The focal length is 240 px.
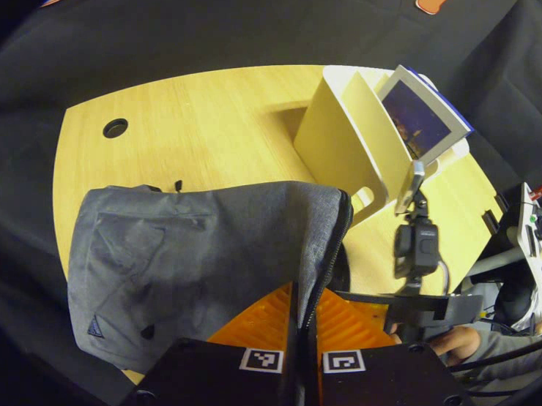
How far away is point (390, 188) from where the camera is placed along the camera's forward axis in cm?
35.0

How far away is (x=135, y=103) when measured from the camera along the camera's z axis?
409 mm

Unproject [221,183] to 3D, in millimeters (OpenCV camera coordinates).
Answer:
(-84, -37, 388)

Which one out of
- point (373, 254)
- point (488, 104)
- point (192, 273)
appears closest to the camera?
point (192, 273)

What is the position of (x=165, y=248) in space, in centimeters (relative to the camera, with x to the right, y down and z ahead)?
(-14.9, 7.2, 30.0)

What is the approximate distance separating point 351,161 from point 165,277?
325 millimetres

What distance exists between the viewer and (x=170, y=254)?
0.298 m

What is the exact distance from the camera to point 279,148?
44.6 cm

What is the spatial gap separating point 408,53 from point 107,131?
88.4cm

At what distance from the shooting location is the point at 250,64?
52.3 cm

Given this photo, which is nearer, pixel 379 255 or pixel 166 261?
pixel 166 261

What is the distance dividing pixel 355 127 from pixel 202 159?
262mm

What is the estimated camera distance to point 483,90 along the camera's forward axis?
54.8 cm

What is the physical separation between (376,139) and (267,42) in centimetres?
39.8

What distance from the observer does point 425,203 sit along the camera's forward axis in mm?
232

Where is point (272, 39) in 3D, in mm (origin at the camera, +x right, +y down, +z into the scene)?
(-11, -460, 449)

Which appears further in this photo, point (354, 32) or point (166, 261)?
point (354, 32)

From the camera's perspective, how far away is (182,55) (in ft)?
1.315

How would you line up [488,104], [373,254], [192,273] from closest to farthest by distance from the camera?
1. [192,273]
2. [373,254]
3. [488,104]

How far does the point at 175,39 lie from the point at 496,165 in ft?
4.423

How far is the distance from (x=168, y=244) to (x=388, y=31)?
825 millimetres

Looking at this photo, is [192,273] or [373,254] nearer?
[192,273]

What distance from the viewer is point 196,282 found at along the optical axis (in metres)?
0.289
